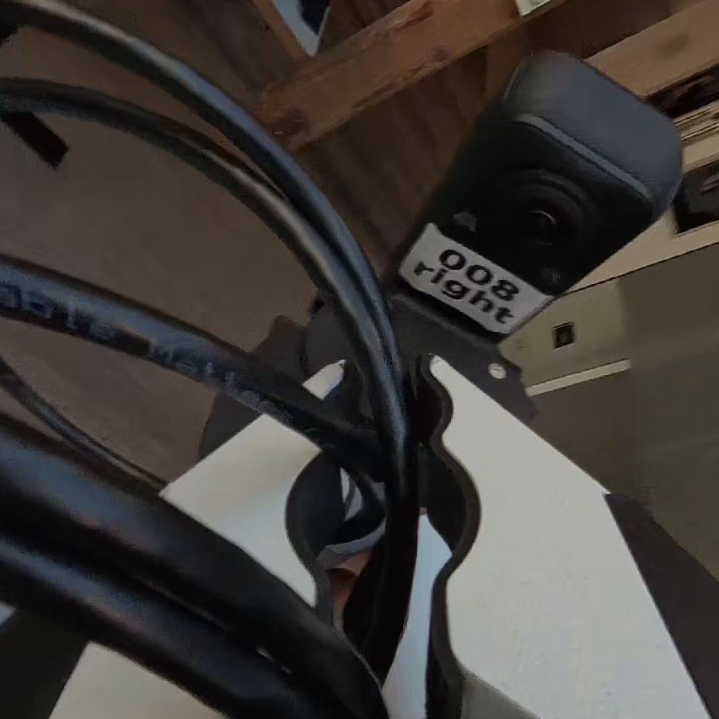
Between the surface at (15, 45) and the surface at (647, 329), which is further from where the shot was taken?
Answer: The surface at (647, 329)
Looking at this photo, what's the depth of the surface at (440, 485)? Say it as you would aloud.
Answer: One hundred one millimetres
what is the distance from camera to the surface at (435, 365) minus the distance to the surface at (249, 587)
Say it as you would aloud.
Answer: Sixty millimetres
What is the distance between the camera and the surface at (570, 704)? Say it as you would aloud.
Answer: Sixty-three millimetres
In this image, is the surface at (649, 617) over 200 millimetres away from the camera? (Y/N)
Answer: N
What is the Euclidean distance between the surface at (249, 587) and the surface at (435, 365)? Say it as you would aloud.
Answer: Sixty-eight millimetres
Can you estimate how far the surface at (15, 45) is from the surface at (570, 704)? Say it as you would aloud.
Answer: Two thousand ninety-eight millimetres
